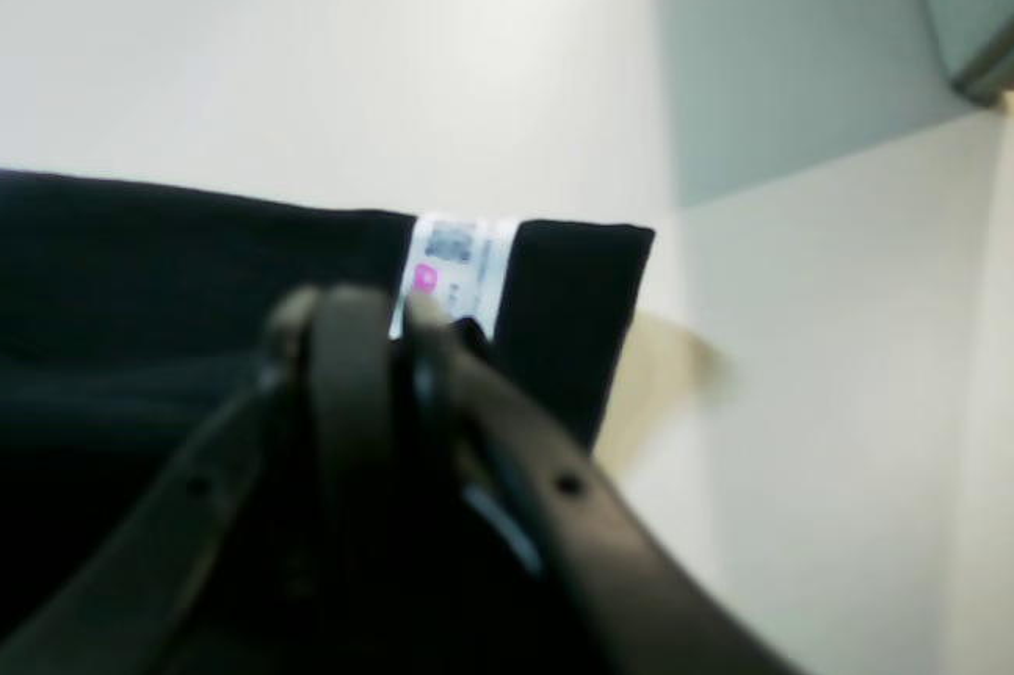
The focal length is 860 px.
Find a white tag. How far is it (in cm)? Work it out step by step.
Position in the image: (459, 245)
Endpoints: (405, 267), (503, 289)
Size in pixels = √((503 − 405)² + (289 − 267)²) = 100 px
True size ≈ 3.1 cm
Distance = focal length × true size ÷ size in pixels = 860 × 3.1 ÷ 100 = 26.7 cm
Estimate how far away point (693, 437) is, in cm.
27.3
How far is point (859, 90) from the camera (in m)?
0.354
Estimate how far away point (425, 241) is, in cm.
26.8
